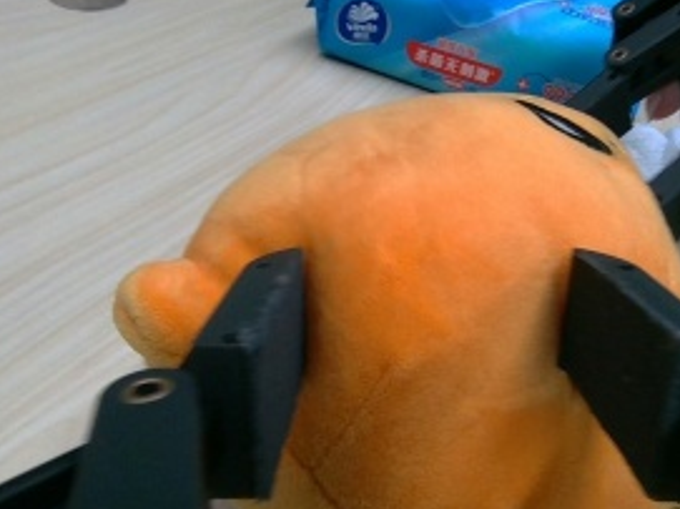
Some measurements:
point (407, 284) depth estimate: 8.8 centimetres
point (578, 460) camera depth: 8.8 centimetres
3D distance between point (578, 460) and point (608, 154): 6.2 centimetres
point (460, 216) camera depth: 9.0 centimetres
camera-to-point (613, 472) distance: 9.0 centimetres
